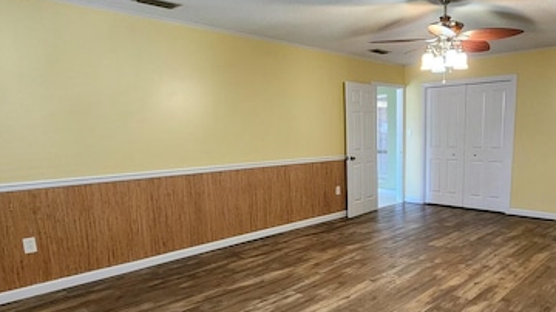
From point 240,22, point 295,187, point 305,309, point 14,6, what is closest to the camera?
point 305,309

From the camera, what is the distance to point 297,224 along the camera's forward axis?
5.32m

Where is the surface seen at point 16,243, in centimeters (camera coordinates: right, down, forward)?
(-198, 71, 361)

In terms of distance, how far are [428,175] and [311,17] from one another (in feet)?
11.8

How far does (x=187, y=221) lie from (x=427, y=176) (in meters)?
3.92

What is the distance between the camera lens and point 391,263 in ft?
12.2

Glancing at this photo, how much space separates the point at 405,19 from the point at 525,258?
8.58ft

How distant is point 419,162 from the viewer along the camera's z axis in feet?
21.2

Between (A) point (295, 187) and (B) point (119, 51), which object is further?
(A) point (295, 187)

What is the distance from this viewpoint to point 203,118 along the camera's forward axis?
4.53 m

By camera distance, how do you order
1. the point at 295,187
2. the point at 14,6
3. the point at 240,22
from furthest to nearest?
the point at 295,187
the point at 240,22
the point at 14,6

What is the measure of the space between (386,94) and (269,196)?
374 cm

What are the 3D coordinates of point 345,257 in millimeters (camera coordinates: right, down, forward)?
(701, 1038, 4007)

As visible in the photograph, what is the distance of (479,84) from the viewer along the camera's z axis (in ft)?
18.4

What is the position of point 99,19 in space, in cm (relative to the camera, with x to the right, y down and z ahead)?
(-142, -112, 392)

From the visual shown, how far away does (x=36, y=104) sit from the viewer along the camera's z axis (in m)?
3.67

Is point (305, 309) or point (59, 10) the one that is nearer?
point (305, 309)

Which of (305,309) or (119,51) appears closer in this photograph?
(305,309)

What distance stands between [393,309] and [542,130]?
3.82 metres

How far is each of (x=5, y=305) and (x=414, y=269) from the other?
3296 millimetres

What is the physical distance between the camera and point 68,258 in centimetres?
380

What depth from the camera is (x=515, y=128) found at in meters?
5.22

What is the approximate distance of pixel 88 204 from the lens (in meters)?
3.90
